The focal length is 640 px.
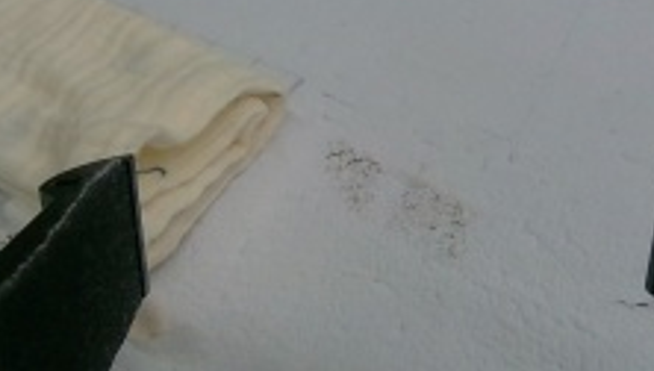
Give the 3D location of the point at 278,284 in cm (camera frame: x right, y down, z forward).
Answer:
(-1.3, 2.6, 17.2)

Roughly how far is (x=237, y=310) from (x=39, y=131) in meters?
0.083

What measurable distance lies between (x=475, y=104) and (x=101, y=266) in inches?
6.34

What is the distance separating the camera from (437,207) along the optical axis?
190 mm

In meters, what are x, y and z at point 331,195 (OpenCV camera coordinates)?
(0.001, 0.003, 0.192)

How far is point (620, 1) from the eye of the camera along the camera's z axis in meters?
0.264

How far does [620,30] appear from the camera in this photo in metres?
0.251

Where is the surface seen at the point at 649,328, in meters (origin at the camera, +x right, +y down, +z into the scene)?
(0.084, 0.037, 0.166)

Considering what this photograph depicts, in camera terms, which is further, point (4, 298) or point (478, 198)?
point (478, 198)

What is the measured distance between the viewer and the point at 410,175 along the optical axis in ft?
0.650

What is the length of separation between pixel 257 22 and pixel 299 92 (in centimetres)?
4.5

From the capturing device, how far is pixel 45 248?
0.072 metres

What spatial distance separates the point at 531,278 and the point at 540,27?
119 millimetres

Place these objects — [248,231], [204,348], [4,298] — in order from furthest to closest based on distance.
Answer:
[248,231], [204,348], [4,298]

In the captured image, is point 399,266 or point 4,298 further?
point 399,266

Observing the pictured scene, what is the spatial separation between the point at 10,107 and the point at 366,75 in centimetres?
11.8

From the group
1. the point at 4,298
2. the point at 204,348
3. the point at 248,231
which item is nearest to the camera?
the point at 4,298

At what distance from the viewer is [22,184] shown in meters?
0.182

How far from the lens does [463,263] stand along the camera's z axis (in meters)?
0.178

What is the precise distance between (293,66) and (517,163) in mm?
86

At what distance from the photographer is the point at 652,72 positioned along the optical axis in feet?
0.771

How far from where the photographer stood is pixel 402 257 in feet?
0.586

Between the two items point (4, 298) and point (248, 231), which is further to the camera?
point (248, 231)
